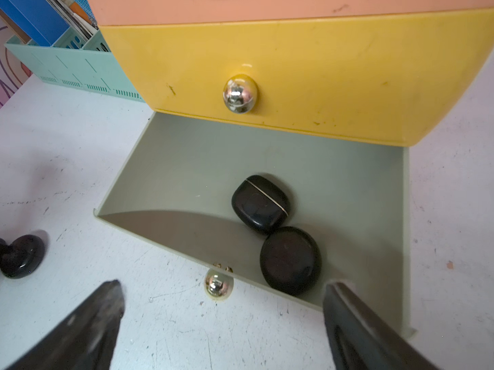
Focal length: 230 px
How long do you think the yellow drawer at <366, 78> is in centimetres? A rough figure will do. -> approximately 22 cm
